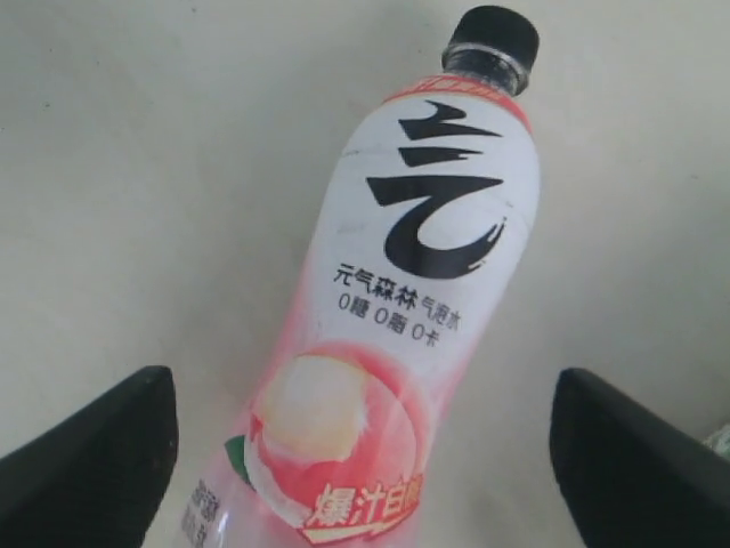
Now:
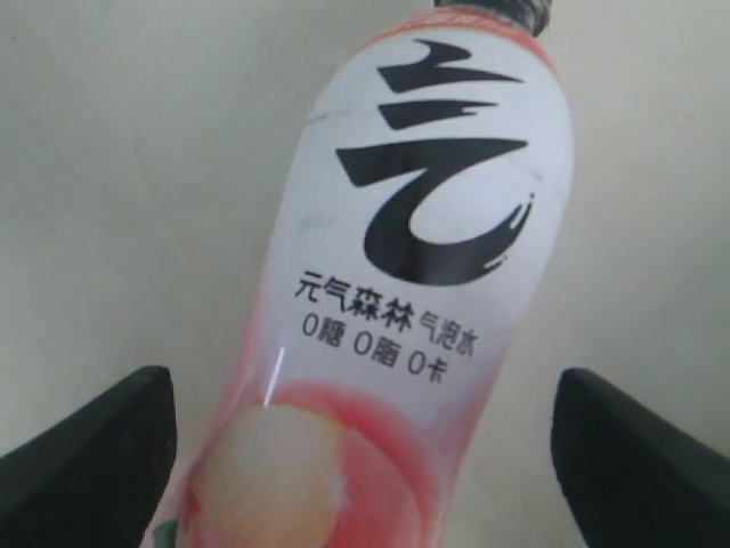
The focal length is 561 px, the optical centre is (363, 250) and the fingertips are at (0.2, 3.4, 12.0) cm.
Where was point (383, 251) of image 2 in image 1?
[398, 252]
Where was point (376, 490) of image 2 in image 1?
[387, 418]
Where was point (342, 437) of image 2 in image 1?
[364, 381]
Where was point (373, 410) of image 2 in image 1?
[387, 363]
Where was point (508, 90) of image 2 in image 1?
[491, 143]
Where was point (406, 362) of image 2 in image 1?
[411, 331]
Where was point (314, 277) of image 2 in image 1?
[347, 268]
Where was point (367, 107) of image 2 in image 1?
[390, 148]
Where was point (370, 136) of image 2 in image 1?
[391, 169]
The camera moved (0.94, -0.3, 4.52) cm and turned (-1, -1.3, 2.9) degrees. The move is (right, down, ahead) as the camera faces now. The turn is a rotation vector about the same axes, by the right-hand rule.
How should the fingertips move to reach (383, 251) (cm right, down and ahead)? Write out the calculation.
Match in image 1: (398, 252)
Lens distortion: small
Corrected for the turn = (398, 252) rotated by (1, 1.3, -2.9) degrees = (411, 240)
Disparity in x = 411 - 383 = 28 px
Pixels from centre = 411 - 363 = 48 px
Depth = (focal length * move right - pixels from centre * move ahead) / disparity = (561 * 0.94 - 48 * 4.52) / 28 = (527.34 - 216.96) / 28 = 310.38 / 28 = 11.1 cm
Right of the camera = (x - centre x) * depth / focal length = (383 - 363) * 11.1 / 561 = 0.4 cm
Down from the camera = (y - centre y) * depth / focal length = (251 - 250) * 11.1 / 561 = 0.0 cm
From the fingertips = (right, down, depth) - fingertips = (0.4, 0.0, 11.1) - (0.2, 3.4, 12.0) = (0.2, -3.4, -0.9) cm
Between the fingers? no
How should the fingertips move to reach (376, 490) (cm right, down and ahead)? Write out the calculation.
Match in image 1: (387, 418)
Lens distortion: small
Corrected for the turn = (387, 418) rotated by (1, 1.3, -2.9) degrees = (408, 406)
Disparity in y = 406 - 490 = -84 px
Pixels from centre = 406 - 250 = 156 px
Depth = (focal length * move down - pixels from centre * move ahead) / disparity = (561 * (-0.3) - 156 * 4.52) / (-84) = (-168.3 - 705.12) / (-84) = -873.42 / (-84) = 10.4 cm
Right of the camera = (x - centre x) * depth / focal length = (376 - 363) * 10.4 / 561 = 0.2 cm
Down from the camera = (y - centre y) * depth / focal length = (490 - 250) * 10.4 / 561 = 4.4 cm
From the fingertips = (right, down, depth) - fingertips = (0.2, 4.4, 10.4) - (0.2, 3.4, 12.0) = (0.0, 1.0, -1.6) cm
Between the fingers? yes
